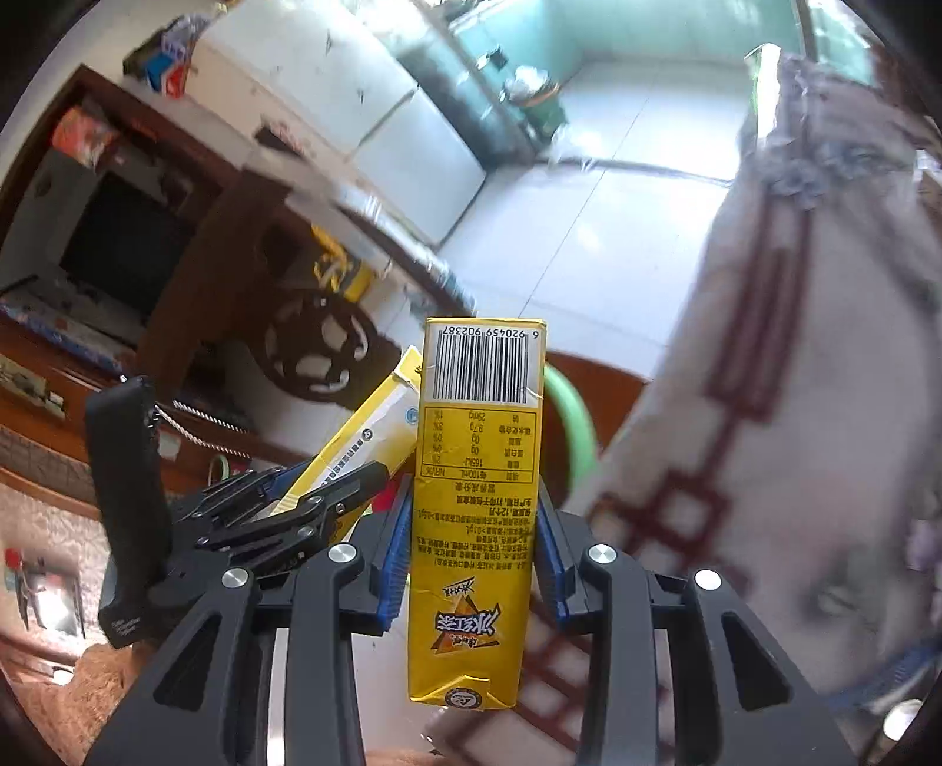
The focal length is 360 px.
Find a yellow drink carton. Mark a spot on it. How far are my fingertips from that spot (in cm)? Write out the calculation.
Where the fingertips would meet: pixel (474, 497), depth ≈ 12.9 cm
Yellow drink carton: pixel (476, 501), depth ≈ 9.8 cm
Forward = object depth − fingertip depth = 9.8 − 12.9 = -3.1 cm
Right of the fingertips ≈ 0.0 cm
Down from the fingertips ≈ -0.7 cm
Straight-line distance = √(forward² + right² + down²) = √((-3.1)² + 0.0² + (-0.7)²) = 3.2 cm
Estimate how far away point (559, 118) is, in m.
1.351
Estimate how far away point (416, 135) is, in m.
1.197
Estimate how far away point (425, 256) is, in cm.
52.9
